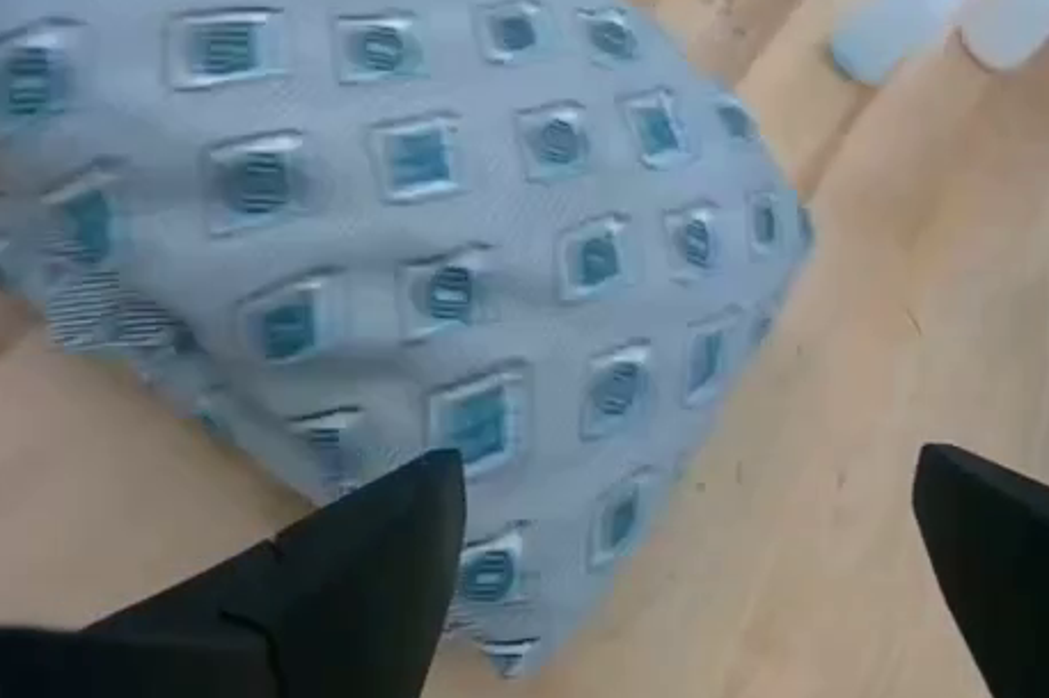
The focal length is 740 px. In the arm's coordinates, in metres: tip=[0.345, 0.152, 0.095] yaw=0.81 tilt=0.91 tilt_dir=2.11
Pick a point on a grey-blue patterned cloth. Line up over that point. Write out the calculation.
Grey-blue patterned cloth: pixel (388, 195)
Spot straight below the gripper: (573, 569)
Offset right in the image ≈ -0.052 m
Offset up in the image ≈ 0.068 m
Image right, in the arm's axes = (cos(yaw), sin(yaw)) = (cos(0.81), sin(0.81)) = (0.689, 0.724)
Image up, in the arm's axes = (-sin(yaw), cos(yaw)) = (-0.724, 0.689)
Move = offset right × image right + offset up × image up = -0.052 × (0.689, 0.724) + 0.068 × (-0.724, 0.689) = (-0.085, 0.009) m
New position = tip + move = (0.345, 0.152) + (-0.085, 0.009) = (0.260, 0.161) m
Distance to move = √((-0.085)² + 0.009²) = 0.085 m
Lined up before moving (within 0.02 m)? 0.085 ≥ 0.02, so no
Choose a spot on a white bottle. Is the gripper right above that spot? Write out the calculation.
White bottle: pixel (901, 21)
Spot straight below the gripper: (573, 569)
Offset right in the image ≈ 0.125 m
Offset up in the image ≈ 0.225 m
Image right, in the arm's axes = (cos(yaw), sin(yaw)) = (cos(0.81), sin(0.81)) = (0.689, 0.724)
Image up, in the arm's axes = (-sin(yaw), cos(yaw)) = (-0.724, 0.689)
Move = offset right × image right + offset up × image up = 0.125 × (0.689, 0.724) + 0.225 × (-0.724, 0.689) = (-0.077, 0.246) m
New position = tip + move = (0.345, 0.152) + (-0.077, 0.246) = (0.268, 0.398) m
Distance to move = √((-0.077)² + 0.246²) = 0.258 m
Lined up (within 0.02 m)? 0.258 ≥ 0.02, so no
